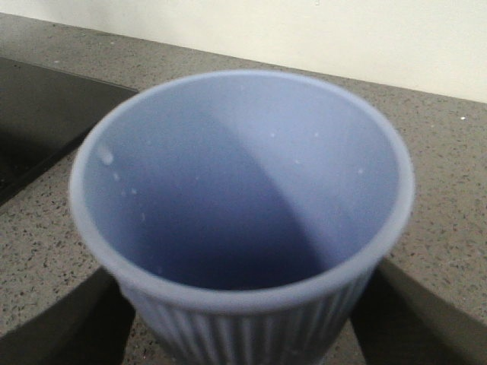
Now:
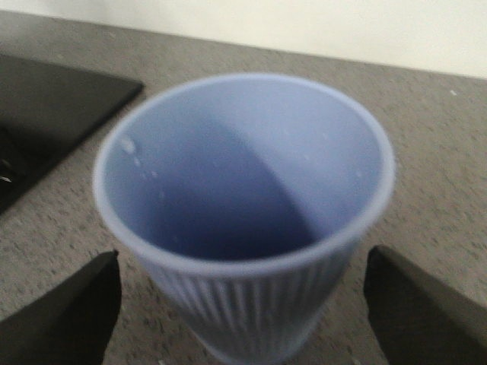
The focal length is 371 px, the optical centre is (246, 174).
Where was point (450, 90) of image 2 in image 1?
[459, 116]
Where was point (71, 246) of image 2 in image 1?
[45, 265]
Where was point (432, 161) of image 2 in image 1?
[442, 190]
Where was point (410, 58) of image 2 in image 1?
[418, 81]
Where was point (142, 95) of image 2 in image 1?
hidden
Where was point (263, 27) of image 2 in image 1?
[268, 42]
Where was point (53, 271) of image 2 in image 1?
[22, 293]
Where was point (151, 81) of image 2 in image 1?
hidden
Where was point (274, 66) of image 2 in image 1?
hidden
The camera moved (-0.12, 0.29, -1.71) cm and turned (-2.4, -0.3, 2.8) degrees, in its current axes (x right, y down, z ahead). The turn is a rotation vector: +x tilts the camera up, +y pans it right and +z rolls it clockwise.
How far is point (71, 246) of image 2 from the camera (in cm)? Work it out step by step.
In image 1: (45, 265)
Lens distortion: small
Corrected for the turn = (45, 265) rotated by (2.4, 0.3, -2.8) degrees = (54, 258)
Parallax in x = 54 - 71 = -17 px
Pixels from centre = 54 - 246 = -192 px
Depth = (focal length * move right - pixels from centre * move ahead) / parallax = (371 * (-0.12) - (-192) * (-1.71)) / (-17) = (-44.52 - 328.32) / (-17) = -372.84 / (-17) = 21.9 cm
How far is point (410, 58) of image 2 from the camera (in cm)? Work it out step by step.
In image 1: (418, 81)
Lens distortion: small
Corrected for the turn = (418, 81) rotated by (2.4, 0.3, -2.8) degrees = (417, 56)
Parallax in x = 417 - 410 = 7 px, too small to triangulate
Estimated depth ≈ 33.9 cm
